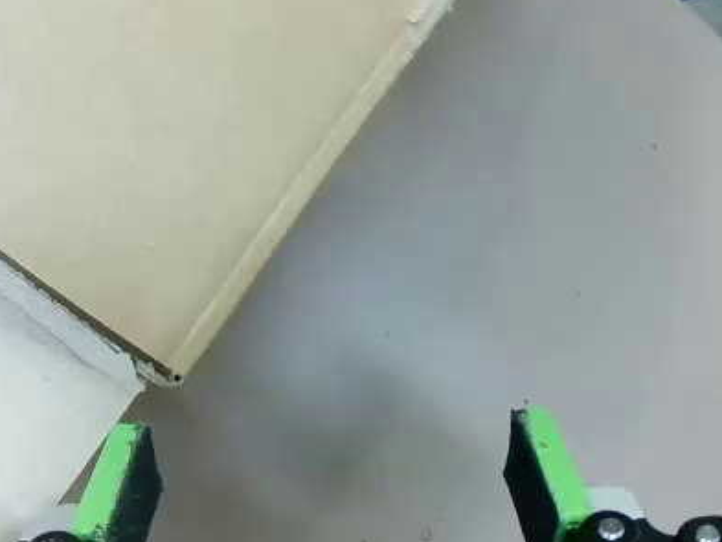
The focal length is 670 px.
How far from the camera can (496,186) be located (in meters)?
0.28

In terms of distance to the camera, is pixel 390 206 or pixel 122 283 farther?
pixel 390 206

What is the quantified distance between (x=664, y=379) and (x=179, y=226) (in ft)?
0.79

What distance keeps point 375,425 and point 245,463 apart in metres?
0.05

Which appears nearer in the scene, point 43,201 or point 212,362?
point 43,201

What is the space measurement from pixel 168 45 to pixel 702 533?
0.14m

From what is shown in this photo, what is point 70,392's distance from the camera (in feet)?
0.47

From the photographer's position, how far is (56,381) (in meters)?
0.14

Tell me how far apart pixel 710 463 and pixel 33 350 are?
0.30 m

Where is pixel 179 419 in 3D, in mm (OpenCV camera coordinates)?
(-68, 57, 242)

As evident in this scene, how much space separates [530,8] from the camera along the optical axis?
0.971ft

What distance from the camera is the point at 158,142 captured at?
14.1cm

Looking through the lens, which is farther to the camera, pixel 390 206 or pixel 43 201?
pixel 390 206

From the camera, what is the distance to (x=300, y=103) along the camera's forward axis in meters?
0.16

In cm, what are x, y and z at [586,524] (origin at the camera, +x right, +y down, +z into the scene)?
(3.7, 4.1, 10.0)

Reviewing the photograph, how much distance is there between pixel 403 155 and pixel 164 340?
0.16 metres

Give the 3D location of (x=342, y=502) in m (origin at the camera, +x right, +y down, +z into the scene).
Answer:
(-0.006, 0.091, 0.252)

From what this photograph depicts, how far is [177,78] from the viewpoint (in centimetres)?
14.3

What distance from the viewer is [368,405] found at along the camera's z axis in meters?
0.26

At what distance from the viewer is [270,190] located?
0.15 meters

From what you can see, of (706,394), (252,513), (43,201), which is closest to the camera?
(43,201)

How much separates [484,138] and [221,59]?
160 mm

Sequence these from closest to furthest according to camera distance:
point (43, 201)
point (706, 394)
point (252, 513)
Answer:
point (43, 201) < point (252, 513) < point (706, 394)
